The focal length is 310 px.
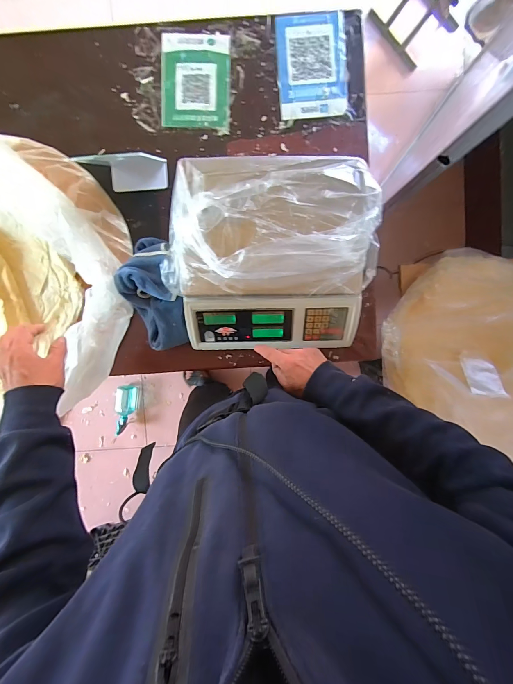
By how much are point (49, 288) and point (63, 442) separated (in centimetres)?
37.0

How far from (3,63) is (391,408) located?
90.0 centimetres

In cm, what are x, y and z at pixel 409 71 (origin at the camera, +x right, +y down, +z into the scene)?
(63.7, -112.4, 129.9)

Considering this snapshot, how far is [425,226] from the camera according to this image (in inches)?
55.24

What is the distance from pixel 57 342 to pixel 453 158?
2.308 feet

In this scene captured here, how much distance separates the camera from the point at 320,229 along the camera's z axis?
51.8cm

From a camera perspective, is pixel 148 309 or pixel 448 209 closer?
pixel 148 309

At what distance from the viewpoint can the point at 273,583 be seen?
0.547ft

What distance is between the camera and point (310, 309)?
0.555 m

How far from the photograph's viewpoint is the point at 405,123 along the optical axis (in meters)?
1.420

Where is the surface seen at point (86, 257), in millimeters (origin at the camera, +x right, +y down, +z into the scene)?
(-294, -146, 540)

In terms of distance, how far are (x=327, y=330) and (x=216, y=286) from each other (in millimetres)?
223

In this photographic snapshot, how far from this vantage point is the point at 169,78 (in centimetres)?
60.6

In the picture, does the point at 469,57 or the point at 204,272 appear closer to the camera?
the point at 204,272

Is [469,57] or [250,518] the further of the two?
[469,57]

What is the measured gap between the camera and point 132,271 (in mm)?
548

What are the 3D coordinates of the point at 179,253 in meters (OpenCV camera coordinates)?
(-0.126, -0.145, 0.512)

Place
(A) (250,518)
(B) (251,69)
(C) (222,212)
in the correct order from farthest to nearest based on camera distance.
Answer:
1. (B) (251,69)
2. (C) (222,212)
3. (A) (250,518)

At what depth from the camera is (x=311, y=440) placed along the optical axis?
1.036 feet

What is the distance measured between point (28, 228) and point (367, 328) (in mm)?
698

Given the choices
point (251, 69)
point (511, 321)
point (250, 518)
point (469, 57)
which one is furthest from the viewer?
point (469, 57)

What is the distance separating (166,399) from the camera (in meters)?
1.438

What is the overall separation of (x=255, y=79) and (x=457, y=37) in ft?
4.009
